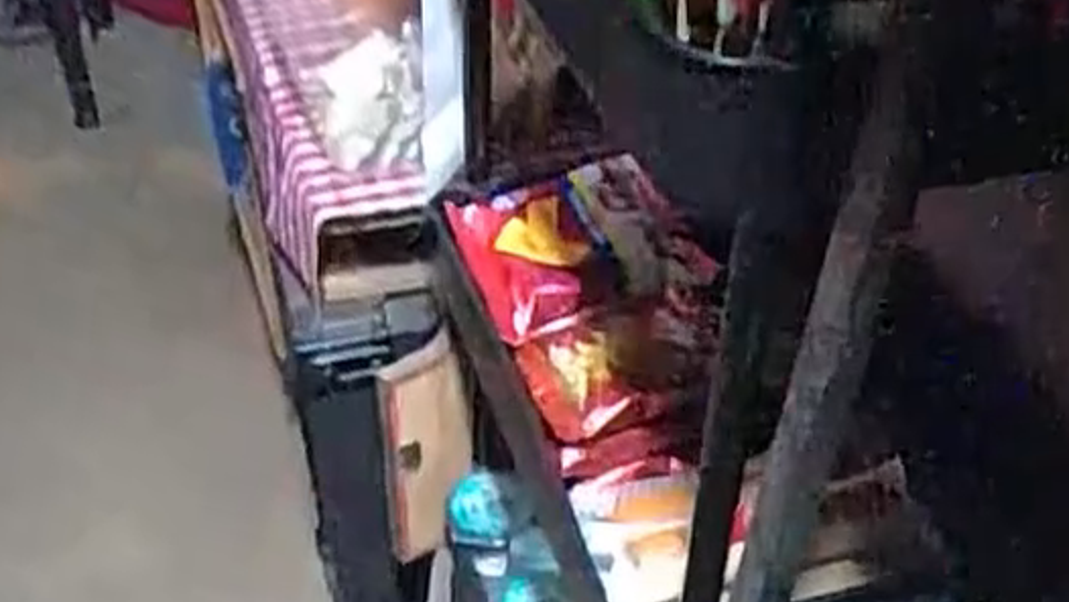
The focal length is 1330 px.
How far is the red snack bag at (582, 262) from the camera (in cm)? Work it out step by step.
Edges: (464, 264), (722, 264)
Real size ≈ 15.9 cm
Apparent size = 722 − 464 = 258 px
Depth = focal length × real size ÷ apparent size = 1330 × 15.9 ÷ 258 = 82.0 cm
